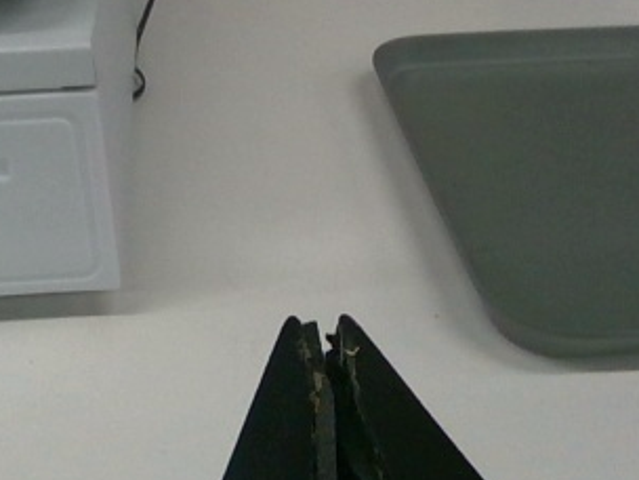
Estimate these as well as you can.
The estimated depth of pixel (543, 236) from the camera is 366 mm.
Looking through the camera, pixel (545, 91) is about 478 mm away.
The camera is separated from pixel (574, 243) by 362 mm.
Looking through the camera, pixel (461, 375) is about 302 mm away.
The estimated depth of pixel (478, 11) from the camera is 590 mm.
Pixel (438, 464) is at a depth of 78 mm.
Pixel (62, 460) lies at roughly 265 mm from the camera.
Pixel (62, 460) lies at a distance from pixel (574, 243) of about 220 mm.
